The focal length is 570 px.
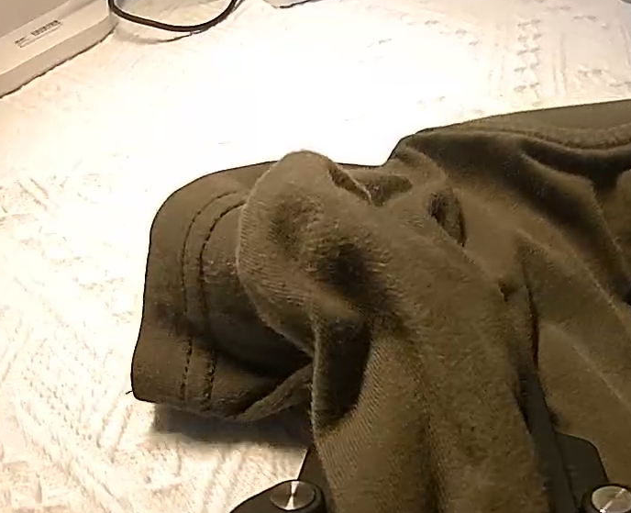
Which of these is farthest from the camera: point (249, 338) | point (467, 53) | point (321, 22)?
point (321, 22)

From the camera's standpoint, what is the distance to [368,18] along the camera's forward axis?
0.278 m

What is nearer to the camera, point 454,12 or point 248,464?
point 248,464

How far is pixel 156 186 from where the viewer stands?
0.196 metres

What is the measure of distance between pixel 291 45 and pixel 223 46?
0.112 ft

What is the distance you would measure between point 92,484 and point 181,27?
0.726ft

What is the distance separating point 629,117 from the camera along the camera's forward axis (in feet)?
0.477

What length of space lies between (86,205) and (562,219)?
0.516 feet

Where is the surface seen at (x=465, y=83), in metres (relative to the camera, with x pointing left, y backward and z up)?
(-0.064, -0.235, 0.077)

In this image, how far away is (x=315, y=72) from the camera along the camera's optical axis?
24.2 cm

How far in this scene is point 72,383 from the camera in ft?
0.476

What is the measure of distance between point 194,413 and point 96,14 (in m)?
0.240

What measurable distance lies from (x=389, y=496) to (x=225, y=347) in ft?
0.189

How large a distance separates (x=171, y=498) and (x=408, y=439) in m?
0.072

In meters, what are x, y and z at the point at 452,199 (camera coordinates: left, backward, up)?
(-0.034, -0.138, 0.014)

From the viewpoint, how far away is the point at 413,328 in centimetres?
8.6

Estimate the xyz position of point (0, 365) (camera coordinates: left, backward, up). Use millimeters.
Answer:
(97, -149, -32)

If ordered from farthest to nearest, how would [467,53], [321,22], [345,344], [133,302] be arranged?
[321,22], [467,53], [133,302], [345,344]

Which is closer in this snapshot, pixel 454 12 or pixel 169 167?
pixel 169 167

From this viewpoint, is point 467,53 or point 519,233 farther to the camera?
point 467,53

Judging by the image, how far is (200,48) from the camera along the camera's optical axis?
0.263 meters

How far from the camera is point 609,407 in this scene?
11.4 cm

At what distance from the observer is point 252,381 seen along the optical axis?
0.412ft
